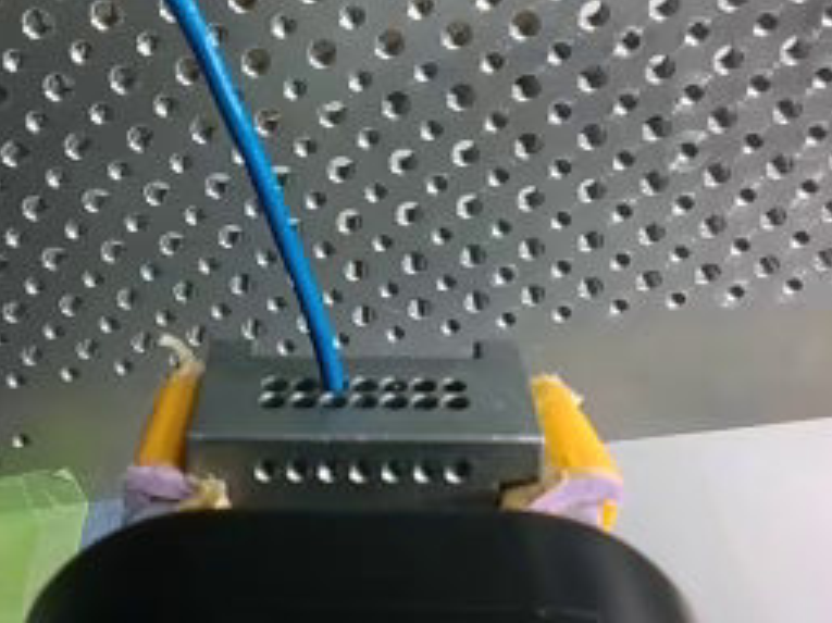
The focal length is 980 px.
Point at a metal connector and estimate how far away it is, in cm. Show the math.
Position in the image: (360, 438)
Edge pixels: (187, 425), (539, 425)
Span in pixels = 539 - 187 = 352 px
Real span ≈ 4.0 cm
Depth = focal length * real span / span in pixels = 980 * 4.0 / 352 = 11.1 cm
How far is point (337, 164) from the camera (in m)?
0.32
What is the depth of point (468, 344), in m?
0.36
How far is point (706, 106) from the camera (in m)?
0.31
